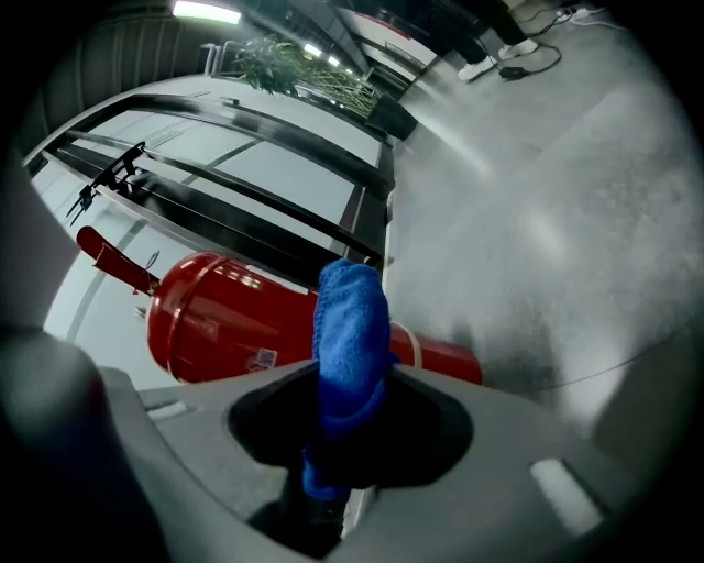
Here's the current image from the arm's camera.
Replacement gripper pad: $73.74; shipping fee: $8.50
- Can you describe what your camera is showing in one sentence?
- A fisheye view from a gripper shows a blue cloth in front of a red fire extinguisher, with a grey floor, dark railings, plants and a person's legs in the background.
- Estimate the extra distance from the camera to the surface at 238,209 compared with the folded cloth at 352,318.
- 15.2 inches
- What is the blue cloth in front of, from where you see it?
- The blue cloth is in front of a red fire extinguisher.
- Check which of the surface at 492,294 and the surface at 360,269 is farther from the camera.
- the surface at 492,294
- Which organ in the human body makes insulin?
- The pancreas
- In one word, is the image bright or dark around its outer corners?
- Dark
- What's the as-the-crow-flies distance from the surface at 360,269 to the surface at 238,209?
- 23.6 inches
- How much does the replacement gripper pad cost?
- $73.74
